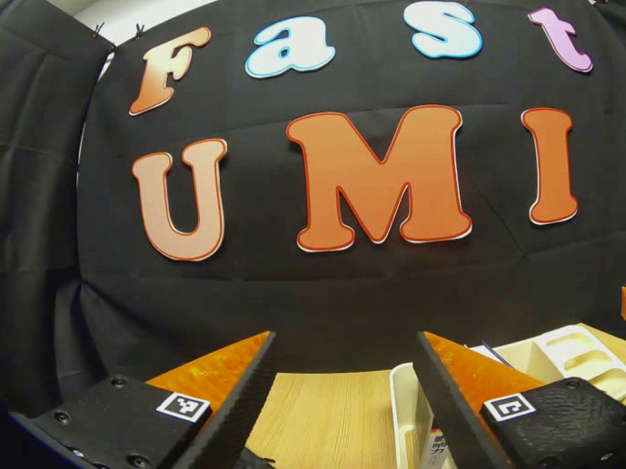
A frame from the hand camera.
Q1. The spot at [315, 424] closer than 280 millimetres to the lens? Write 1 for yes and 0 for no.
A1. 0

Q2. Work out whether the spot at [289, 75] or the spot at [100, 155] is the more distant one.
A2. spot at [100, 155]

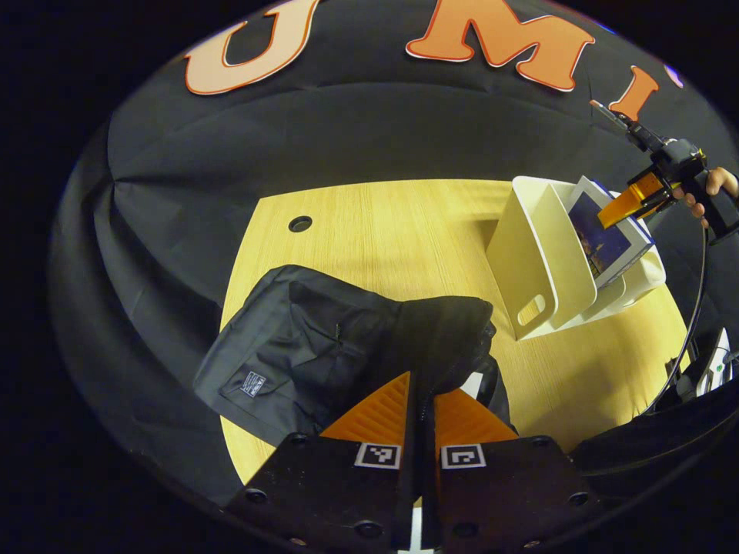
Q3. The spot at [527, 153] closer than 200 millimetres to the lens? Write 1 for yes and 0 for no.
A3. 0

Q4. Work out whether the spot at [484, 215] or the spot at [556, 420] is the more distant one.
A4. spot at [484, 215]

